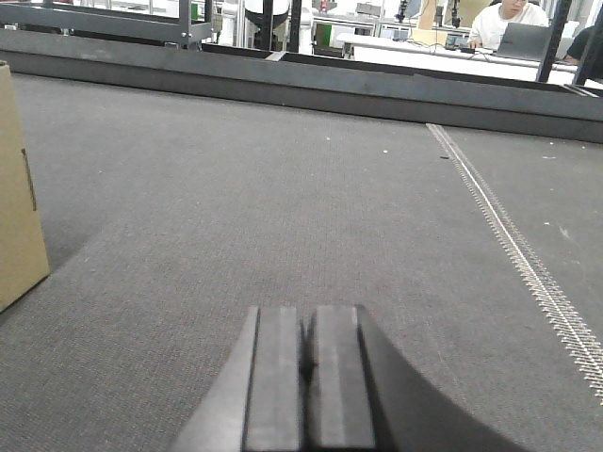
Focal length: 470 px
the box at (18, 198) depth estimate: 30.8 cm
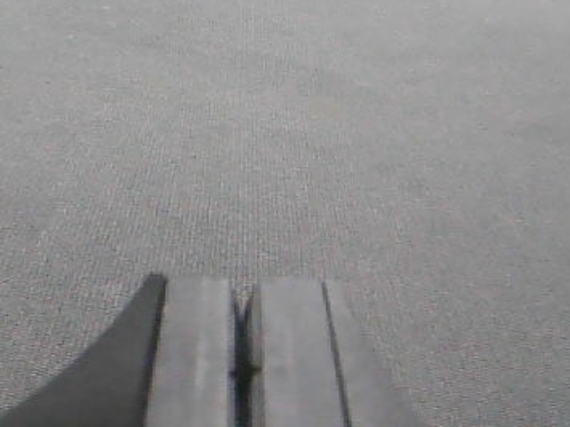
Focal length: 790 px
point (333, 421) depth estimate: 8.8 cm
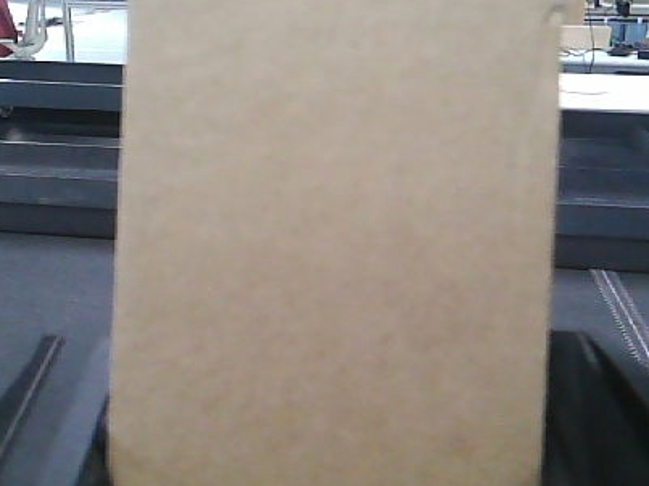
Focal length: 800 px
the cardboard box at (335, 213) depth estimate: 9.1 cm
